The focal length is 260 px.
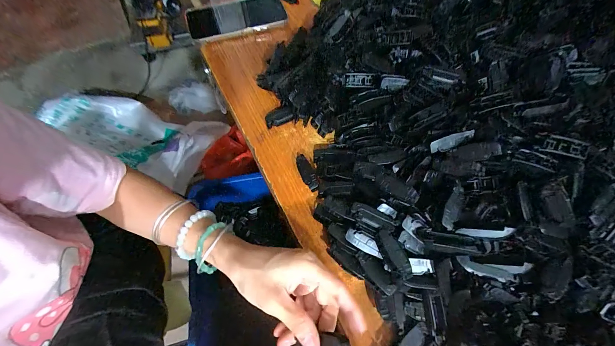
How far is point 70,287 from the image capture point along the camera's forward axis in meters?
0.232

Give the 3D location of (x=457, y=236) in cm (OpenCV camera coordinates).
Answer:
(14.5, 6.1, 25.2)

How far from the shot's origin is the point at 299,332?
0.699 ft

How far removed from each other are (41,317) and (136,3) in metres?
1.180

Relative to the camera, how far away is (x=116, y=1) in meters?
1.365

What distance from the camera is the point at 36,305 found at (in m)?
0.202

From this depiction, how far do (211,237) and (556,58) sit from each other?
0.424 m

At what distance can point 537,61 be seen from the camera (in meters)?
0.298

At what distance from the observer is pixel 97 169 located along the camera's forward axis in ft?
0.899

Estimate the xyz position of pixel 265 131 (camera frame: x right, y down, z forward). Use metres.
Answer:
(-0.060, -0.058, 0.369)

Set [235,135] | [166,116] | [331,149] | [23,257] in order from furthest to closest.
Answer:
1. [166,116]
2. [235,135]
3. [331,149]
4. [23,257]

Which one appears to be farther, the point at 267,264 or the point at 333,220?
the point at 333,220

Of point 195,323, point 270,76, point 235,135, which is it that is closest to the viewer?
point 270,76

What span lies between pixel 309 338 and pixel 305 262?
2.28 inches

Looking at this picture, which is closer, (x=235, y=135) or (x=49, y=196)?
(x=49, y=196)

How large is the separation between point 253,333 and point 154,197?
0.384 meters

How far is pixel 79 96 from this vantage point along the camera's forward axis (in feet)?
3.116

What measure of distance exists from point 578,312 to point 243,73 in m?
0.489

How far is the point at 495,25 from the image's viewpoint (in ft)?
1.181

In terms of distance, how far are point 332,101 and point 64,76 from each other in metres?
1.605

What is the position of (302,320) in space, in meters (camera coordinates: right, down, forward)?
(-0.004, 0.122, 0.215)

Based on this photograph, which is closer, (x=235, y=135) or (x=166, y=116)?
(x=235, y=135)

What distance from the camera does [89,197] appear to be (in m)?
0.269
